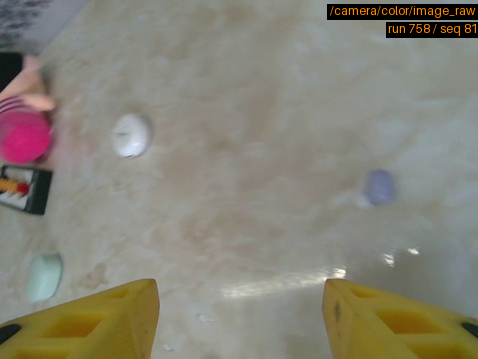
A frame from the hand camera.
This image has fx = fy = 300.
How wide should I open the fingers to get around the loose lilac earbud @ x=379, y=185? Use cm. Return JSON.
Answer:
{"answer_cm": 1.7}
